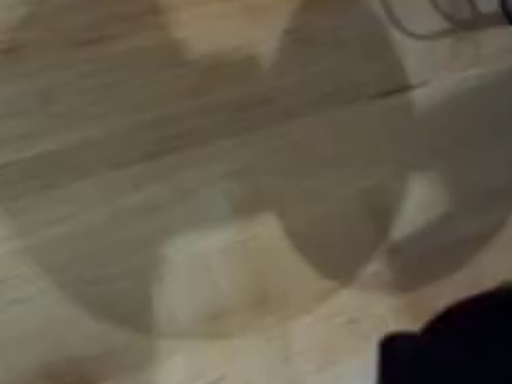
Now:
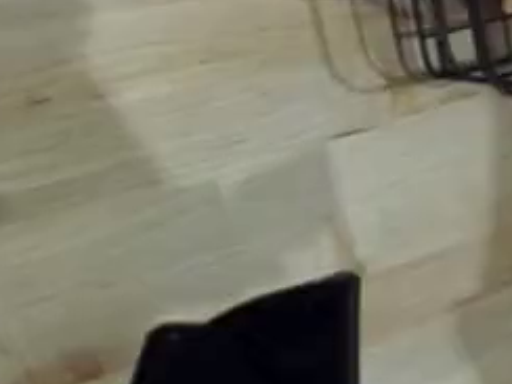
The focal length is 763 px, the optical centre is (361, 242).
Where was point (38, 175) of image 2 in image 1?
[8, 148]
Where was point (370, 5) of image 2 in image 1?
out of view
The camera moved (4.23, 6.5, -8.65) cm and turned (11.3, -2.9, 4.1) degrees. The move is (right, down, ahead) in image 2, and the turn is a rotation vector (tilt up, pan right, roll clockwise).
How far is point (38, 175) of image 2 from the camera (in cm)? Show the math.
In image 1: (8, 148)
Lens distortion: small
With the camera's turn undone = (8, 148) rotated by (-11.3, 2.9, -4.1) degrees = (54, 323)
Shift in y = 323 − 175 = 148 px
Pixels from centre = 323 − 242 = 81 px
Depth = (focal length × move down − pixels from centre × move ahead) / shift = (763 × 6.5 − 81 × (-8.65)) / 148 = (4959.5 − (-700.65)) / 148 = 5660.15 / 148 = 38.2 cm
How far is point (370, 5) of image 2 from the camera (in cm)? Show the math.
In image 1: out of view, so can't triangulate
Depth by eye ≈ 46.4 cm
